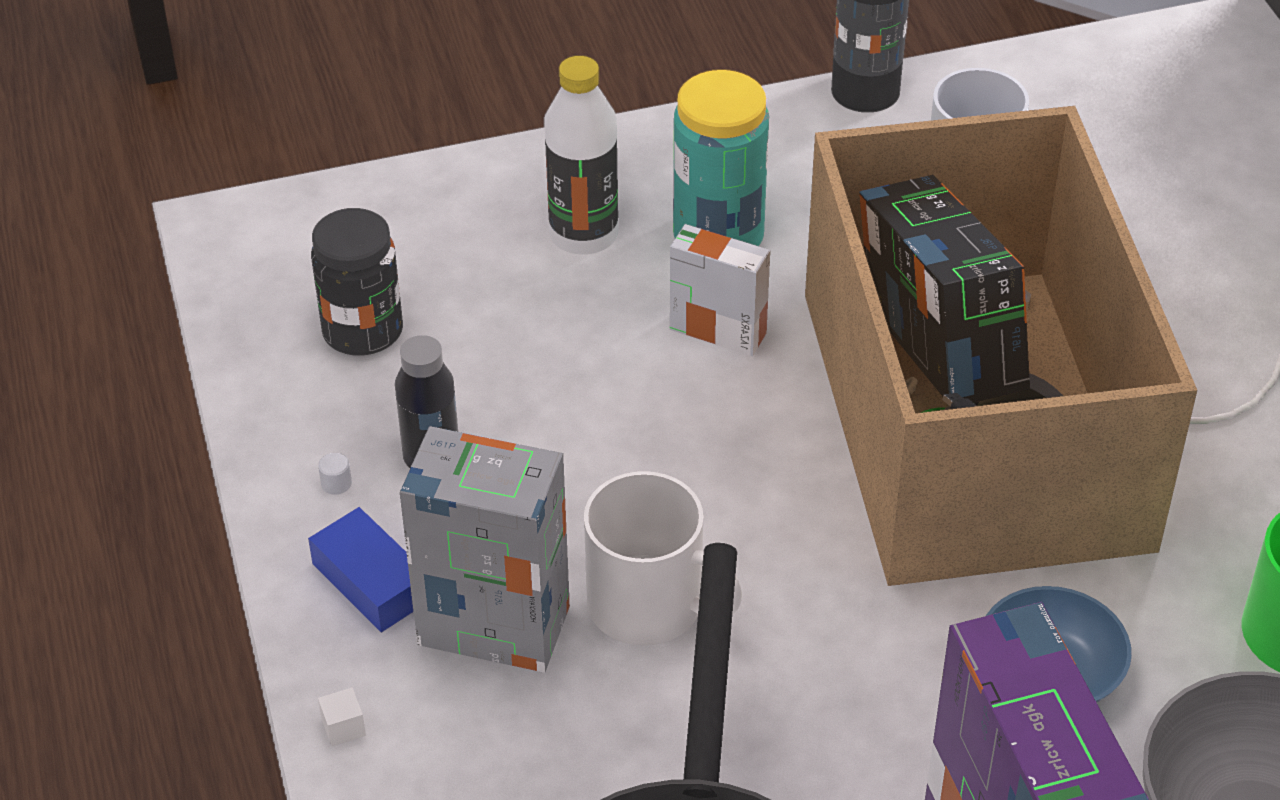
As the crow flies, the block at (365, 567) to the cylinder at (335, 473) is 0.10 m.
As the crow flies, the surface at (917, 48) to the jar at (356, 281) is 1.95 m.
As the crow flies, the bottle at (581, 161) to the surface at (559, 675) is 0.44 m.
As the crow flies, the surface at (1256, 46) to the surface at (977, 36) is 1.51 m.
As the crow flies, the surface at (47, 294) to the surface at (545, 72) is 0.81 m.
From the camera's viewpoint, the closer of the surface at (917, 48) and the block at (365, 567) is the block at (365, 567).
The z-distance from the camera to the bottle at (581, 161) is 1.88 m.
